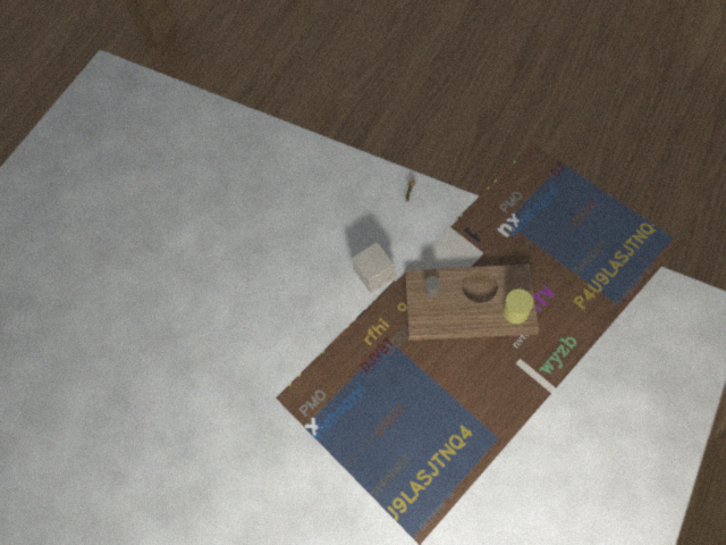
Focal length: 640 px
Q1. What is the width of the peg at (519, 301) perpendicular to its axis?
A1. Around 33 mm.

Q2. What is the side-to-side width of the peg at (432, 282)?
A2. Around 18 mm.

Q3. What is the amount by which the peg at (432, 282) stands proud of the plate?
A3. Around 29 mm.

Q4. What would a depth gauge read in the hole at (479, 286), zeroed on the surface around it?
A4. Around 12 mm.

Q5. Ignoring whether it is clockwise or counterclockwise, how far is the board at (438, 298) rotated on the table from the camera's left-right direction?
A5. Around 1 degree.

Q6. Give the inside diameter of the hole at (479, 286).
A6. Around 46 mm.

